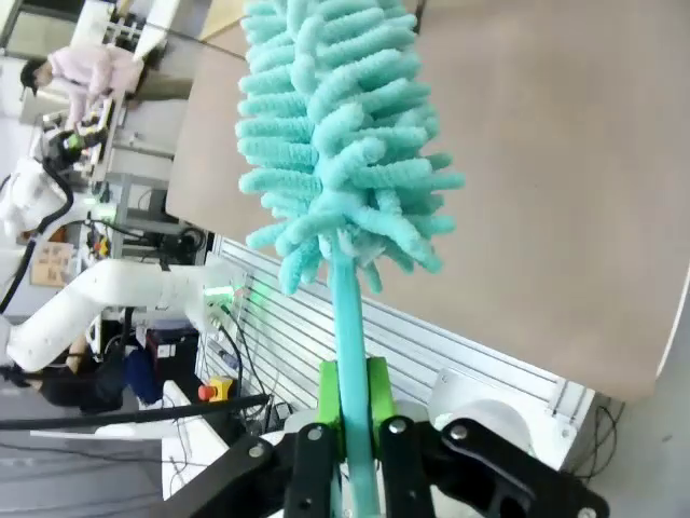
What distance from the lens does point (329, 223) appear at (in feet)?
0.405

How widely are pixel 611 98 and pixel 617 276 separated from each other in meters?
0.193

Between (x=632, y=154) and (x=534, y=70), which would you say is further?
(x=534, y=70)

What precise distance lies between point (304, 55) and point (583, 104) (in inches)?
15.11

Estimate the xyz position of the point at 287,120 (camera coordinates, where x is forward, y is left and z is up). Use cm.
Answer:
(13.1, 1.8, 5.3)

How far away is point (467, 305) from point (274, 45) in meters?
0.417

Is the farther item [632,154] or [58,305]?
[58,305]

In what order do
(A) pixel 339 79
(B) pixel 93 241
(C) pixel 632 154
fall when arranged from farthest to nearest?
(B) pixel 93 241
(C) pixel 632 154
(A) pixel 339 79

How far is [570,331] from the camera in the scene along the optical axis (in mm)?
373

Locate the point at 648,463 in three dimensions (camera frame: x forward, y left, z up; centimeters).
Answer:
(87.1, -101.7, -63.1)

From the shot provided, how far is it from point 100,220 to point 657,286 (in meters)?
2.525

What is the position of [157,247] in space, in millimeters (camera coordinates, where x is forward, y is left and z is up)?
(2675, 1318, 168)

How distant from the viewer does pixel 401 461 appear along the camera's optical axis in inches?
3.62

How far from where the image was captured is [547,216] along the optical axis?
396 mm

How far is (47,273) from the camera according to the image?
2.554 meters

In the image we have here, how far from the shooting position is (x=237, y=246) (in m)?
1.022

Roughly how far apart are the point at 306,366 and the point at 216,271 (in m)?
0.369

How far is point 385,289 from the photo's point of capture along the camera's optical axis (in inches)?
23.39

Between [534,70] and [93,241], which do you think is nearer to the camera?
[534,70]

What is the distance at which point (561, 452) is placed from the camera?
464 millimetres

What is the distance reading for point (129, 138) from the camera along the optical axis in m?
2.612

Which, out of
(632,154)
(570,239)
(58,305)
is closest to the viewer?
(632,154)

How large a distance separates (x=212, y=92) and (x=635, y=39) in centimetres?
97.3
